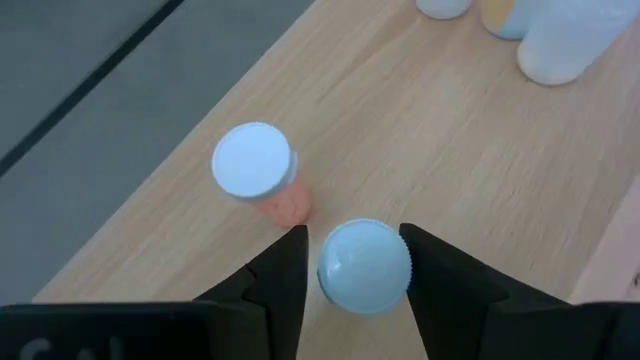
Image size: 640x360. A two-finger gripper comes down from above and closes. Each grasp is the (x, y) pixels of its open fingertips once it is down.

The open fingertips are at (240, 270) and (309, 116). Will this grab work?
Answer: Yes

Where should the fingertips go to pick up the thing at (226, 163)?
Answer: [[225, 226], [321, 152]]

